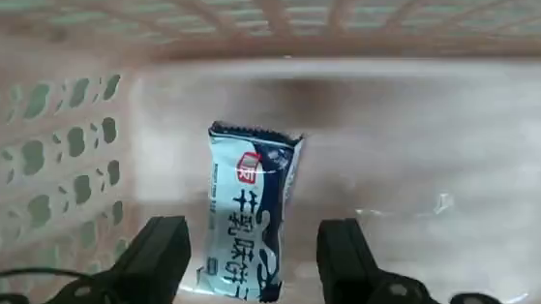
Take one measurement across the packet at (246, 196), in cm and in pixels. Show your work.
Actual size: about 8.8 cm
Edge pixels: (232, 296), (256, 129)
Size in the image = sqrt((256 - 232)^2 + (296 - 129)^2) = 169 px
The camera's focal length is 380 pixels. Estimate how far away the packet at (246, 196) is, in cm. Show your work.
Depth = focal length * actual size / size in the image = 380 * 8.8 / 169 = 19.8 cm
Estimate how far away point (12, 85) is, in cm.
12.3
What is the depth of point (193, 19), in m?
0.12
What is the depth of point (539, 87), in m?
0.19
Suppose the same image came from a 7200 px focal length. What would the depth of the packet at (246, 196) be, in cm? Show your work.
Depth = focal length * actual size / size in the image = 7200 * 8.8 / 169 = 374.9 cm
